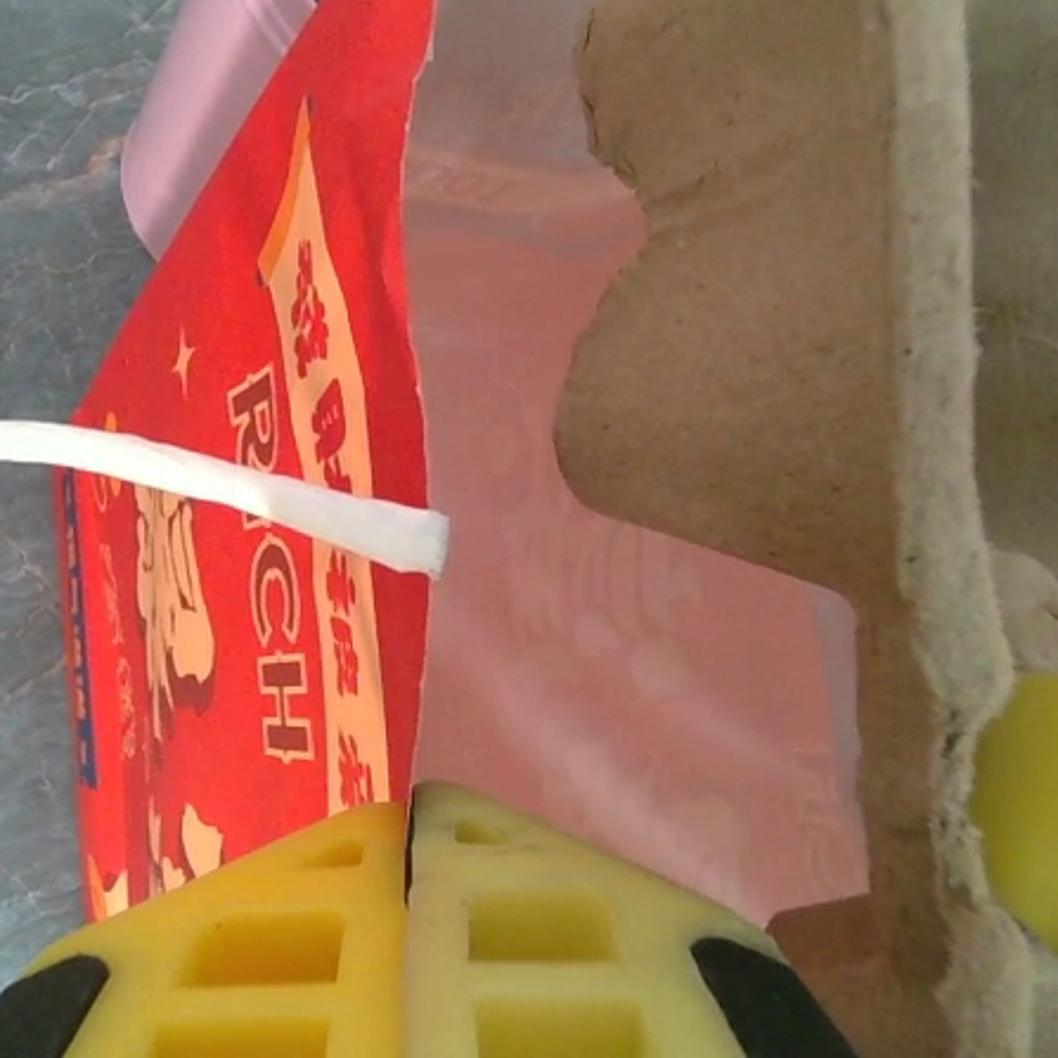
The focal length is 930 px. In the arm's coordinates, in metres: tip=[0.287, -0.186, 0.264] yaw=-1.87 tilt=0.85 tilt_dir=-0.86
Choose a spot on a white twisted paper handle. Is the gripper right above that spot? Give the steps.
White twisted paper handle: pixel (394, 536)
Spot straight below the gripper: (274, 805)
Gap right in the image: about -0.007 m, ignoring height (the point only appears right of the landing spot because of the viewpoint)
Gap up in the image: about 0.029 m
Image right, in the arm's axes = (cos(yaw), sin(yaw)) = (cos(-1.87), sin(-1.87)) = (-0.295, -0.956)
Image up, in the arm's axes = (-sin(yaw), cos(yaw)) = (0.956, -0.295)
Move = gap right * image right + gap up * image up = -0.007 * (-0.295, -0.956) + 0.029 * (0.956, -0.295) = (0.030, -0.002) m
Goal = tip + move = (0.287, -0.186) + (0.030, -0.002) = (0.317, -0.188) m
Distance to move = sqrt(0.030^2 + (-0.002)^2) = 0.030 m
Lined up (within 0.02 m)? 0.030 >= 0.02, so no
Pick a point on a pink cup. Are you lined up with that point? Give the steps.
Pink cup: pixel (247, 3)
Spot straight below the gripper: (274, 805)
Gap right in the image: about 0.016 m, ignoring height (the point only appears left of the landing spot because of the viewpoint)
Gap up in the image: about 0.194 m
Image right, in the arm's axes = (cos(yaw), sin(yaw)) = (cos(-1.87), sin(-1.87)) = (-0.295, -0.956)
Image up, in the arm's axes = (-sin(yaw), cos(yaw)) = (0.956, -0.295)
Move = gap right * image right + gap up * image up = 0.016 * (-0.295, -0.956) + 0.194 * (0.956, -0.295) = (0.181, -0.073) m
Goal = tip + move = (0.287, -0.186) + (0.181, -0.073) = (0.468, -0.259) m
Distance to move = sqrt(0.181^2 + (-0.073)^2) = 0.195 m
Lined up (within 0.02 m)? 0.195 >= 0.02, so no
